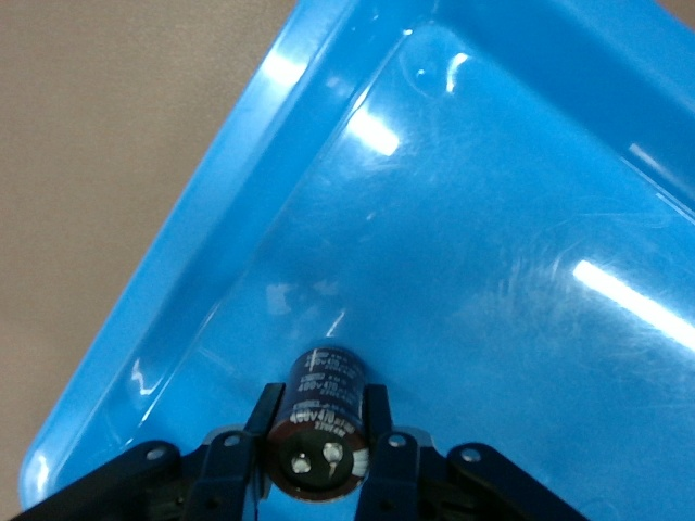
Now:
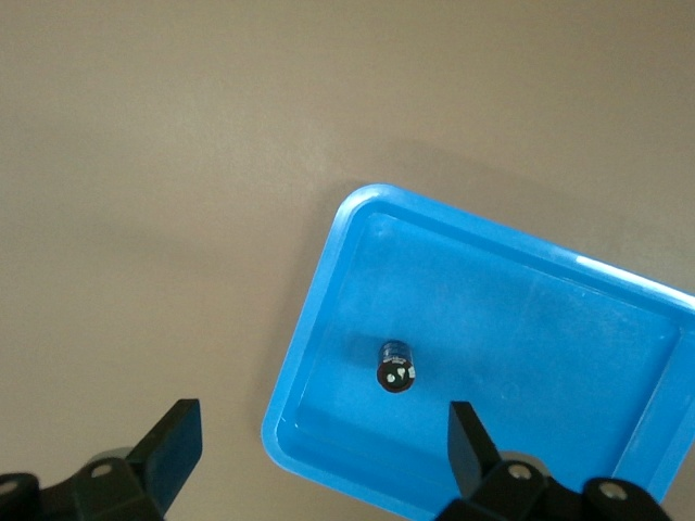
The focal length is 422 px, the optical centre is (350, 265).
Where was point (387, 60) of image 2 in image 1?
out of view
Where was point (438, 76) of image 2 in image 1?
out of view
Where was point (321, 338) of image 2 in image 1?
[222, 295]
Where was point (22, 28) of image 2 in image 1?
out of view
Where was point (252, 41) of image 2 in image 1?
out of view
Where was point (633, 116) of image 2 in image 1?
out of view
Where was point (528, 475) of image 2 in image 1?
on the gripper
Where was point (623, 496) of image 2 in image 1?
on the gripper
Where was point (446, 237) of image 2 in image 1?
[589, 136]
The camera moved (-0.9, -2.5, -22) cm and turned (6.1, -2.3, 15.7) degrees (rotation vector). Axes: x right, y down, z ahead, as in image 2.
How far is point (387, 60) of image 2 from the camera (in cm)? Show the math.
In image 1: out of view, so can't triangulate
Depth ≈ 35.0 cm
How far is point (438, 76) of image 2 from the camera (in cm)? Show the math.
In image 1: out of view, so can't triangulate
Depth ≈ 34.9 cm
